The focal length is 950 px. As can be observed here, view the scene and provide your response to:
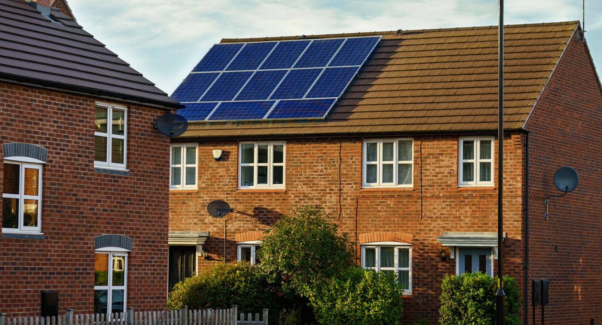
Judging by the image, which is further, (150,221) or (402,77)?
(402,77)

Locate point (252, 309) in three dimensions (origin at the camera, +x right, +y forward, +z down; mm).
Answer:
(-1286, 25399, 3936)

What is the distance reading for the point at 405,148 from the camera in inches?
1074

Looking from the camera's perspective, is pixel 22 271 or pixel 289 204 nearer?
pixel 22 271

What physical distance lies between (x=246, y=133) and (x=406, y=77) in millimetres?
5379

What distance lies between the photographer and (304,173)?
92.7ft

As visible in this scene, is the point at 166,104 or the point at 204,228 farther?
the point at 204,228

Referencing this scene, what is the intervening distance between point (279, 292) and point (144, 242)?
16.8ft

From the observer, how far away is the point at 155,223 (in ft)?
74.9

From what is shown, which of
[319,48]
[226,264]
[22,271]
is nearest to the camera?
[22,271]

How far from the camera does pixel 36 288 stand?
2006 centimetres

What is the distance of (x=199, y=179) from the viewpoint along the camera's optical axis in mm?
29438

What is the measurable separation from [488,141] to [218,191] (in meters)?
8.42

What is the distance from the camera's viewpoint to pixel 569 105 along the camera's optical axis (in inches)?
1119

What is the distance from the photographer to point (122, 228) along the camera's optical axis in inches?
865

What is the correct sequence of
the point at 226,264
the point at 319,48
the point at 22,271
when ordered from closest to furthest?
the point at 22,271
the point at 226,264
the point at 319,48

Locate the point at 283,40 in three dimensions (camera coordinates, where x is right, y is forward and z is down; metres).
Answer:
(-0.64, 33.58, -4.31)

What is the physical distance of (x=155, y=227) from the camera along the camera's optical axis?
74.9 feet

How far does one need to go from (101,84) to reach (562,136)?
543 inches

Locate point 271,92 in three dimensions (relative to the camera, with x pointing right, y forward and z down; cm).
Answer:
(-94, 3040, -223)

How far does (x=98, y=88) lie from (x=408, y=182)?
980cm

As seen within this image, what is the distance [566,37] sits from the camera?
28743 millimetres

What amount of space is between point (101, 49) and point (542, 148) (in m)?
12.5
